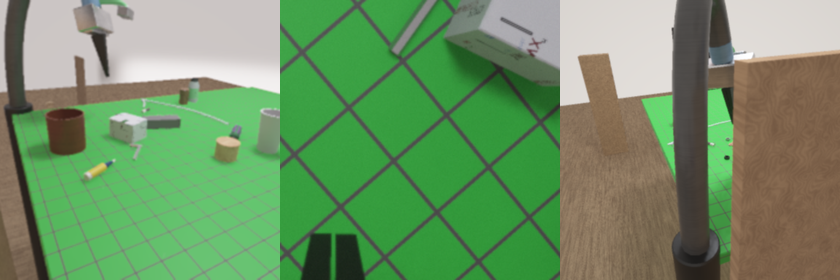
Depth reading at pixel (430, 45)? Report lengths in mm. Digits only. 296
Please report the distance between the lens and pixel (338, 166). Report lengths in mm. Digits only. 291
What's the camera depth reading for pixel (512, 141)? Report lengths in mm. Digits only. 314
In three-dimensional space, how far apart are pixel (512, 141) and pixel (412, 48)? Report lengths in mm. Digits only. 74
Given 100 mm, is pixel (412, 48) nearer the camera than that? no
